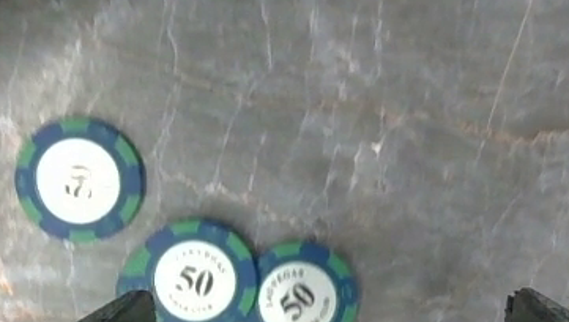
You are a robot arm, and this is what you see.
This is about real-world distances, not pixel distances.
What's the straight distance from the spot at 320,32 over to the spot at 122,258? 9.8 cm.
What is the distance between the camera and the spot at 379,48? 22.3 cm.
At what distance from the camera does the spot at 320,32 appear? 22.3 cm.
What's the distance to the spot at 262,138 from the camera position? 22.5 cm.
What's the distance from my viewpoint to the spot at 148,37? 22.3 cm.
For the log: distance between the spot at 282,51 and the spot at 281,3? 1.5 cm.
